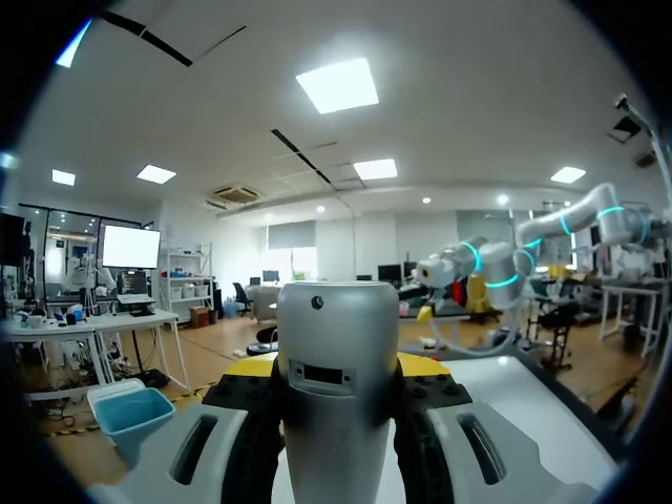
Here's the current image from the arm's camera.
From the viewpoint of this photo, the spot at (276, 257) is 559 cm away.
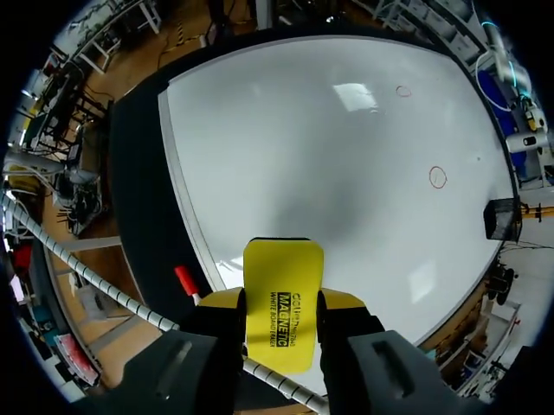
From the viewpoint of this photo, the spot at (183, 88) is 20 cm away.
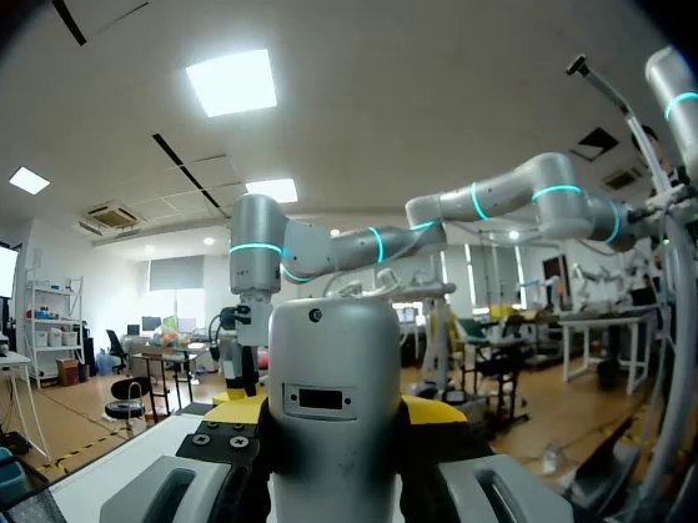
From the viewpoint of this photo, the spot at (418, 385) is 212 cm away.
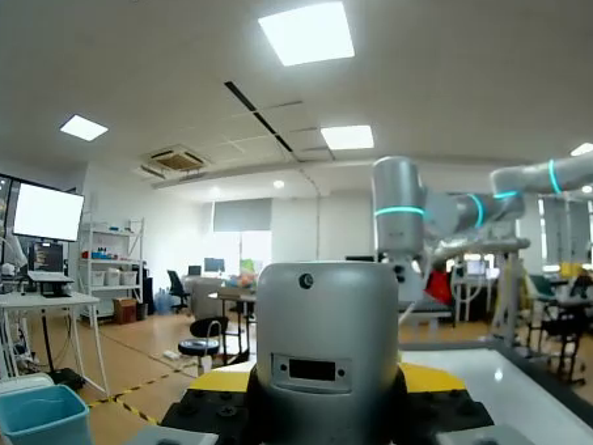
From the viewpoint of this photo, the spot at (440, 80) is 204 cm away.
